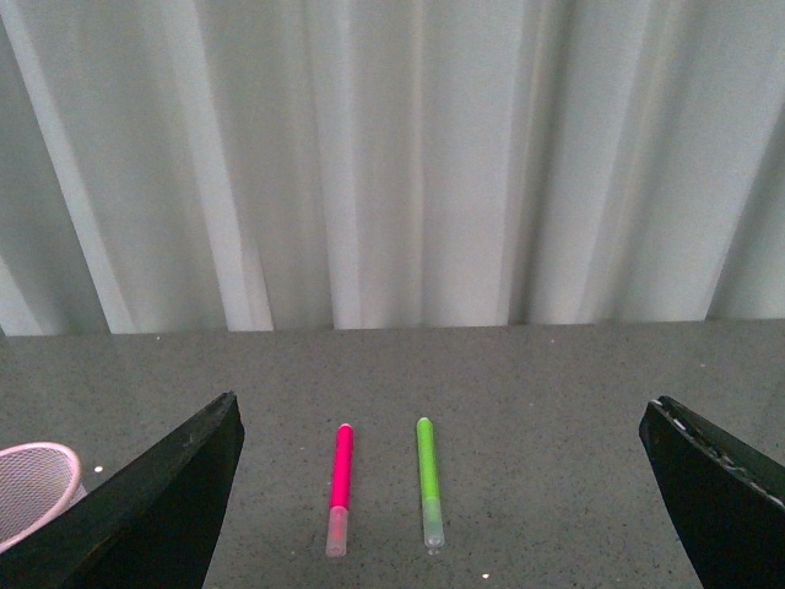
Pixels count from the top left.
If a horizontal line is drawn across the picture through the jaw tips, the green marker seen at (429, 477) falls below it.
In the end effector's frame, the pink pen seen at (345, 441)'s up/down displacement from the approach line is 28.2 cm down.
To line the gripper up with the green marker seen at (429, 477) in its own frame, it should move 2.4 cm right and 27.9 cm down.
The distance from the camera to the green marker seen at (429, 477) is 42.7 cm.
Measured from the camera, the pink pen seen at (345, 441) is 46.9 cm away.
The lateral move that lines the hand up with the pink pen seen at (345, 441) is 5.5 cm left.
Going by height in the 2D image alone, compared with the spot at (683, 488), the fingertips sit higher.
